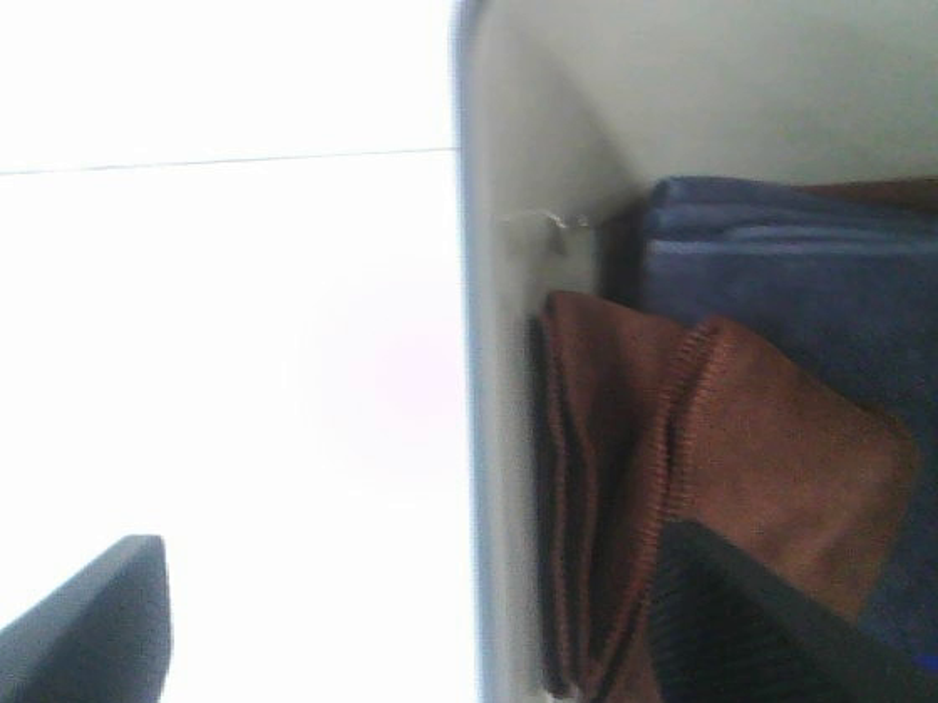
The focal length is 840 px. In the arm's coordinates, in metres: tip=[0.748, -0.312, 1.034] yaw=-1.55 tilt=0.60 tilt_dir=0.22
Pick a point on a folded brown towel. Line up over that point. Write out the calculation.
Folded brown towel: at (706, 487)
Going straight down, the gripper lands at: (466, 568)
Error right in the picture ≈ 0.086 m
Error up in the picture ≈ 0.029 m
Picture right, in the arm's axes = (cos(yaw), sin(yaw)) = (cos(-1.55), sin(-1.55)) = (0.021, -1.000)
Picture up, in the arm's axes = (-sin(yaw), cos(yaw)) = (1.000, 0.021)
Move = error right × picture right + error up × picture up = 0.086 × (0.021, -1.000) + 0.029 × (1.000, 0.021) = (0.031, -0.085) m
Target = tip + move = (0.748, -0.312) + (0.031, -0.085) = (0.779, -0.397) m
Distance to move = √(0.031² + (-0.085)²) = 0.090 m
Lined up before moving (within 0.02 m)? 0.090 ≥ 0.02, so no
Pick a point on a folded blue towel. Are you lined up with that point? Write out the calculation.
Folded blue towel: at (806, 251)
Going straight down, the gripper lands at: (466, 568)
Error right in the picture ≈ 0.144 m
Error up in the picture ≈ 0.129 m
Picture right, in the arm's axes = (cos(yaw), sin(yaw)) = (cos(-1.55), sin(-1.55)) = (0.021, -1.000)
Picture up, in the arm's axes = (-sin(yaw), cos(yaw)) = (1.000, 0.021)
Move = error right × picture right + error up × picture up = 0.144 × (0.021, -1.000) + 0.129 × (1.000, 0.021) = (0.132, -0.141) m
Target = tip + move = (0.748, -0.312) + (0.132, -0.141) = (0.880, -0.453) m
Distance to move = √(0.132² + (-0.141)²) = 0.193 m
Lined up (within 0.02 m)? 0.193 ≥ 0.02, so no
